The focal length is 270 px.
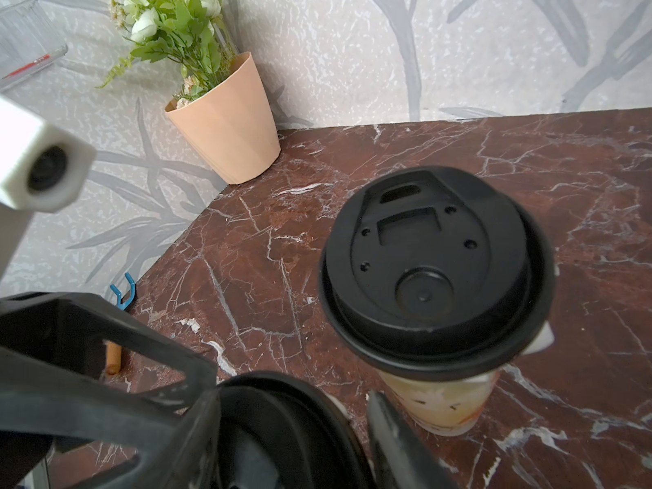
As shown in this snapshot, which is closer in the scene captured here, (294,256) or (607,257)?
(607,257)

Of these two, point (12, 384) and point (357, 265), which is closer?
point (12, 384)

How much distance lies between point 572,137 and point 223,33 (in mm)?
594

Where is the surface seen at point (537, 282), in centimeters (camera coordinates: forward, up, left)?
(10.4, -1.2, -7.1)

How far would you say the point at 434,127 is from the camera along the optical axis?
482 mm

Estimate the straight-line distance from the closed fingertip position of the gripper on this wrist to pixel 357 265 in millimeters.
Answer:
55

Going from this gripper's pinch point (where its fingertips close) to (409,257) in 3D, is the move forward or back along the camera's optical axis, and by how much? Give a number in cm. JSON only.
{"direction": "forward", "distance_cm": 1.8}

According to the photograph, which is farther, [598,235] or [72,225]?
[72,225]

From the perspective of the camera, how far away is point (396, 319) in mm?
99

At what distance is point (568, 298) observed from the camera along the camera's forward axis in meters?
0.262

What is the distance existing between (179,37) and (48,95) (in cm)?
24.1

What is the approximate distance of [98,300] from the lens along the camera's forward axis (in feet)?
0.408

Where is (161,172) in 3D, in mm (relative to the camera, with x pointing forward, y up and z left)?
(566, 149, 365)

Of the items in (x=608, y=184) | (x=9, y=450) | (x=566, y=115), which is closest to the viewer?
(x=9, y=450)

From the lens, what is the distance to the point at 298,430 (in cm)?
8.3

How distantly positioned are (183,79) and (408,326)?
24.19 inches

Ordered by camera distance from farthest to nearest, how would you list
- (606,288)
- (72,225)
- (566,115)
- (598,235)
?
(72,225), (566,115), (598,235), (606,288)

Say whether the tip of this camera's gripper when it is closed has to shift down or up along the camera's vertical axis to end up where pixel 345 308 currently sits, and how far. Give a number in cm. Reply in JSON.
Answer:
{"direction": "up", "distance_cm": 2.7}

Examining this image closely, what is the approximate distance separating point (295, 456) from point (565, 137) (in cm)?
45.4

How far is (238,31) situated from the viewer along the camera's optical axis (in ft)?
1.921

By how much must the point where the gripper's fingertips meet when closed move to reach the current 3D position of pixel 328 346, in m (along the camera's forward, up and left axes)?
(0.206, -0.051, -0.012)

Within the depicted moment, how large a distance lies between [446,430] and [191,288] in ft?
1.278

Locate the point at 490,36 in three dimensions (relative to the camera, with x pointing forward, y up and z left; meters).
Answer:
(0.405, 0.262, -0.218)

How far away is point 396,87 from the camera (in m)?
0.513

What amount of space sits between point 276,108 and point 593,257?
64.2 centimetres

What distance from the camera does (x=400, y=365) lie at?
102 millimetres

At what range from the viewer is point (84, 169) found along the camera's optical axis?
0.346ft
